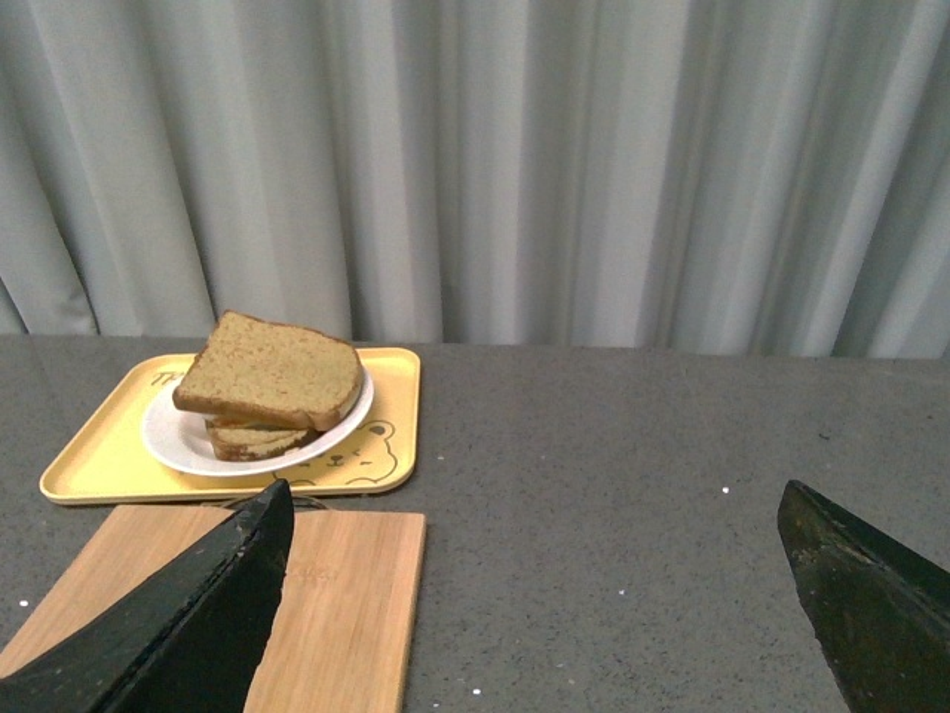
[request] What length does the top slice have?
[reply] Around 14.2 centimeters, longest side.
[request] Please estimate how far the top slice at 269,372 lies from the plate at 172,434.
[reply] roughly 10.3 centimeters
